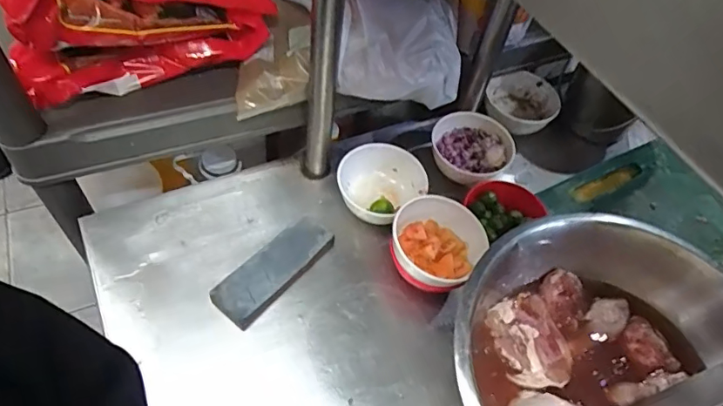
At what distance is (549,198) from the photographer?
66.7 centimetres

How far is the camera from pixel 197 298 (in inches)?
21.68

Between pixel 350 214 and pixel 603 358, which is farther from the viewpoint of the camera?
pixel 350 214

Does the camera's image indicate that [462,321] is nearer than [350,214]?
Yes

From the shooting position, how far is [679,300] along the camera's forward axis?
42.2cm

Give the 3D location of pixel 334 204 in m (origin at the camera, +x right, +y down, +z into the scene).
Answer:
(-0.034, 0.002, 0.638)

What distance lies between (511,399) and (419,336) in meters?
0.118

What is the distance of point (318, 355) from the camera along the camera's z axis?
52.5 cm

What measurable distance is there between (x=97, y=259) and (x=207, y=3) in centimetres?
31.2

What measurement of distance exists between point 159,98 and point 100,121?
0.072 meters

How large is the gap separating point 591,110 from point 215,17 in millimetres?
539

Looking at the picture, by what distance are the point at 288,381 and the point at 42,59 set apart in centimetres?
41.9

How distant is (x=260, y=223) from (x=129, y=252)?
0.151 metres

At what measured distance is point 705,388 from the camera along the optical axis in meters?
0.465

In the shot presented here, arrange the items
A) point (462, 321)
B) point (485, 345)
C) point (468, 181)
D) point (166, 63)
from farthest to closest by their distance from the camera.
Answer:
point (468, 181) > point (166, 63) > point (485, 345) > point (462, 321)

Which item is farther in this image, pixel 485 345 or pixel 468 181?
pixel 468 181

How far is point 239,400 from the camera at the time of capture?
0.493 m

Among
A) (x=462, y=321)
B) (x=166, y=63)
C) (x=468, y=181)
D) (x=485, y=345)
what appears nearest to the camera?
(x=462, y=321)

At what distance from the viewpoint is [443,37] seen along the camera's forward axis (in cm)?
59.2

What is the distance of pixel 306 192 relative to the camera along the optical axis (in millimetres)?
650

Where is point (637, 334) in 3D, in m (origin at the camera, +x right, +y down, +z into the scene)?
(0.285, 0.136, 0.517)

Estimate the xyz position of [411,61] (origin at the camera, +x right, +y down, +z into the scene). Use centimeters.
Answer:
(5.8, -16.5, 58.3)

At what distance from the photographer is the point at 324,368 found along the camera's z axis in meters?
0.518
